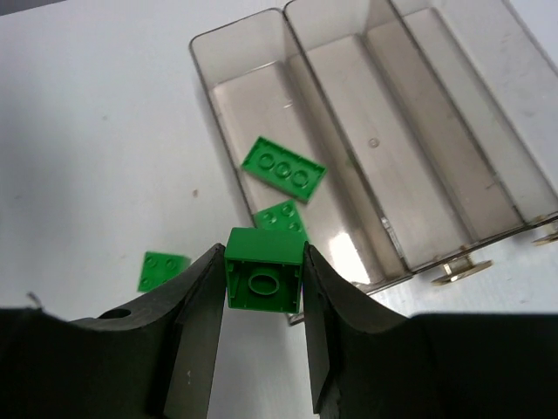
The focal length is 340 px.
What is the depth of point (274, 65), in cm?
32.2
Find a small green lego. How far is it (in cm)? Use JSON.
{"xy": [262, 257], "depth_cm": 13.3}
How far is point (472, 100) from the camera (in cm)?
29.8
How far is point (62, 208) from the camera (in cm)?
30.2
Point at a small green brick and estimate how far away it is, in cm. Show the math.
Pixel: (283, 169)
Edge pixels: (249, 152), (316, 185)
Span in pixels = √((316 - 249)² + (185 - 152)²) = 75 px
True span ≈ 6.3 cm
Depth = focal length × true span / span in pixels = 340 × 6.3 / 75 = 28.6 cm
